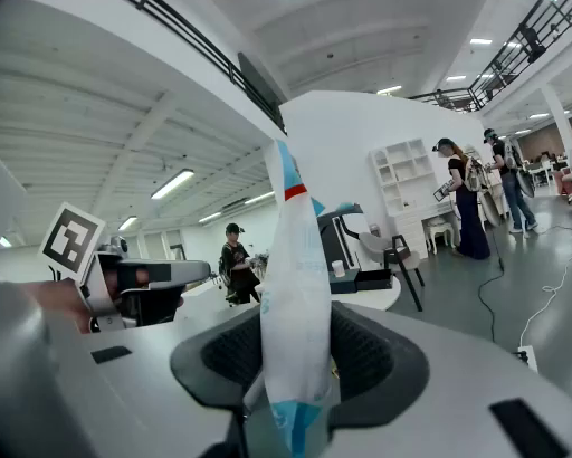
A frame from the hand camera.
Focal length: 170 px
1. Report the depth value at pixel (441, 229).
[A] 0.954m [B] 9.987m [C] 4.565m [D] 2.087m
[D] 2.087m
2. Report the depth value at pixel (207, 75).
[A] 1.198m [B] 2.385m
[A] 1.198m
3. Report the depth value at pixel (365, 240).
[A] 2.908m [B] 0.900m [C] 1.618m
[C] 1.618m
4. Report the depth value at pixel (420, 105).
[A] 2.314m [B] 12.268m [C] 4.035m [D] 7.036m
[A] 2.314m
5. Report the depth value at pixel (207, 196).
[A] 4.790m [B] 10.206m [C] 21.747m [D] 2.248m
[A] 4.790m
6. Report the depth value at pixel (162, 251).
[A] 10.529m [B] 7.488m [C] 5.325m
[C] 5.325m
